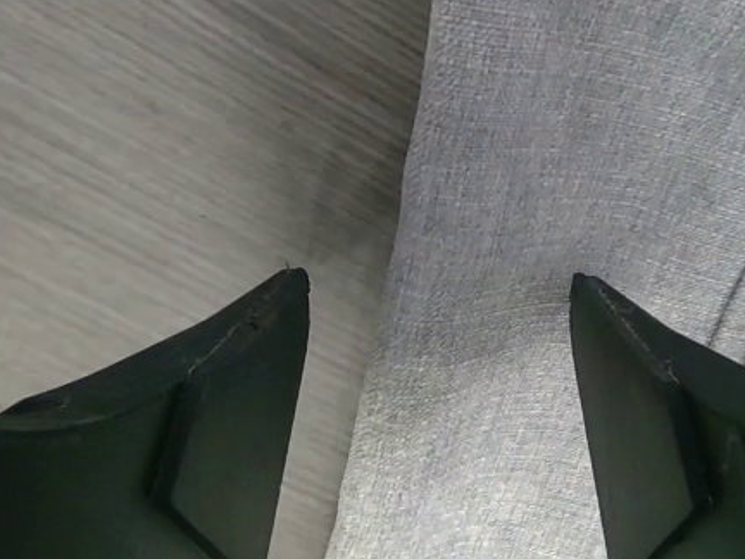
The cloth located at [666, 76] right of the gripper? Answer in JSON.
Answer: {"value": true}
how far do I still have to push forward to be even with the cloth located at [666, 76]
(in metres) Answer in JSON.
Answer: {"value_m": 0.021}
